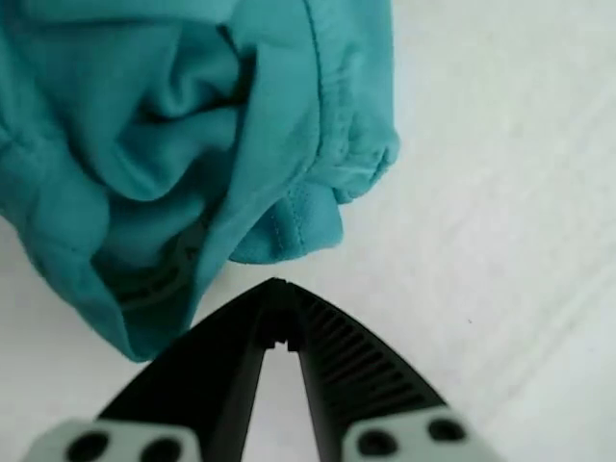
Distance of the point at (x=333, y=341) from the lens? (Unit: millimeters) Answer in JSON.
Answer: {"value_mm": 103}
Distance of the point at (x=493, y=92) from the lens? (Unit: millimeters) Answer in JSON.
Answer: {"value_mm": 121}
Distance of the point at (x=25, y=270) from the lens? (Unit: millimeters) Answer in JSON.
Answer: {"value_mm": 146}
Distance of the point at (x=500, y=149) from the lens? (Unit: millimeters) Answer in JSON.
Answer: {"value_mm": 128}
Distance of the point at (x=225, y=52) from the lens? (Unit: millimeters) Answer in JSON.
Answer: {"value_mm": 88}
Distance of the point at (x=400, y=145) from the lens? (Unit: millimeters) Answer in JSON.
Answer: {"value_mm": 116}
